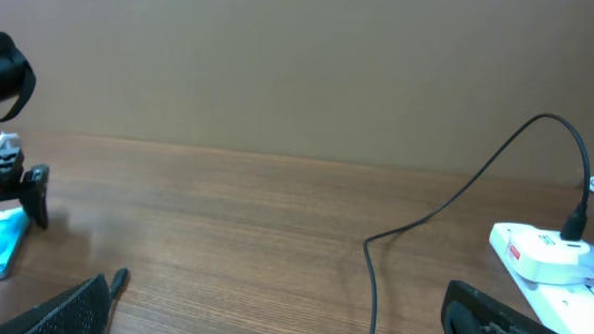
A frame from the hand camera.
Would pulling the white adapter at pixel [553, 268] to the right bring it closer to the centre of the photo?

No.

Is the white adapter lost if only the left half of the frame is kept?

Yes.

